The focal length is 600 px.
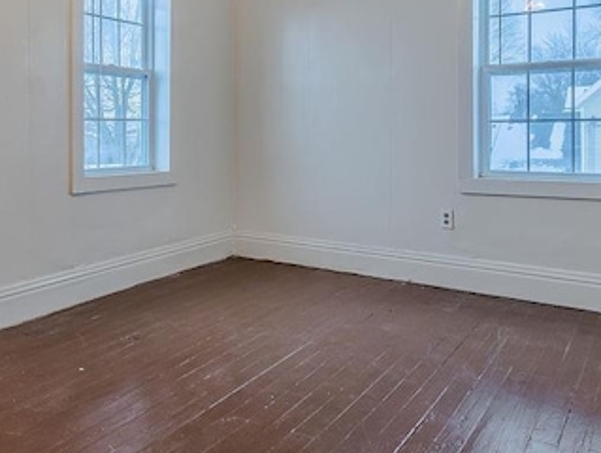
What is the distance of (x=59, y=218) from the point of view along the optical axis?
352 cm

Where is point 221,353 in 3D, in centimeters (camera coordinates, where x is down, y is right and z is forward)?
(59, -38, 298)

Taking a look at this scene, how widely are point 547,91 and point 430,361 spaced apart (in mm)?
1830

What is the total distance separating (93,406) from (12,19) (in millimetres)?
2049

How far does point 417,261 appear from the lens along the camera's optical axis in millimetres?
4161

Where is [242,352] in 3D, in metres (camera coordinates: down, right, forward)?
(0.58, -0.28, 3.01)

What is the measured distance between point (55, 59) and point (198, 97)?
4.21ft

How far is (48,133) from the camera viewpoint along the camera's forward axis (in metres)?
3.37

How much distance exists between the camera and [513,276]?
151 inches

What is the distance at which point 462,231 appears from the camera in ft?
13.0

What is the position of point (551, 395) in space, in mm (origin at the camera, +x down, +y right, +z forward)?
(661, 1006, 2585)

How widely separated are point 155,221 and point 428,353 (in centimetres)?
211

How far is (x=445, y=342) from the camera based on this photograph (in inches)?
124

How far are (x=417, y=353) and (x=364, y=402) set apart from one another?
0.59 m

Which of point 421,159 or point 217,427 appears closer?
point 217,427

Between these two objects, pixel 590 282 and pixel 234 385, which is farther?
pixel 590 282

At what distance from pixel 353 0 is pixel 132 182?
199cm

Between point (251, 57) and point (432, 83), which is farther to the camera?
point (251, 57)

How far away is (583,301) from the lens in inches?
143

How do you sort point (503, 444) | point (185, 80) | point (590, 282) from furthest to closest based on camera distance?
point (185, 80) > point (590, 282) > point (503, 444)

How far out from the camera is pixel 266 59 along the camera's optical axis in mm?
4625

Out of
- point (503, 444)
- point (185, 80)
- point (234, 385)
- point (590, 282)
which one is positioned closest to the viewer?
point (503, 444)

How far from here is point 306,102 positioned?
14.7ft
